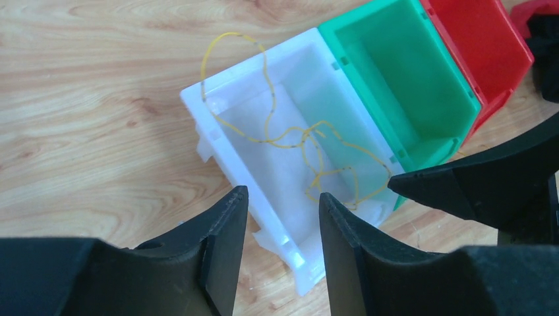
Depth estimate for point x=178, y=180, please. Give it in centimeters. Maybe 24.6 cm.
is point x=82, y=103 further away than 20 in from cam Nope
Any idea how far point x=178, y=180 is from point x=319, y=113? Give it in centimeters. It comes to 14.0 cm.
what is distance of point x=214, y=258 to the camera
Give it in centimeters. Its depth is about 7.9 cm.
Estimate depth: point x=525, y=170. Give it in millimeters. It's about 159 mm away.
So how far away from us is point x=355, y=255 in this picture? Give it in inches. 2.8 in, roughly.
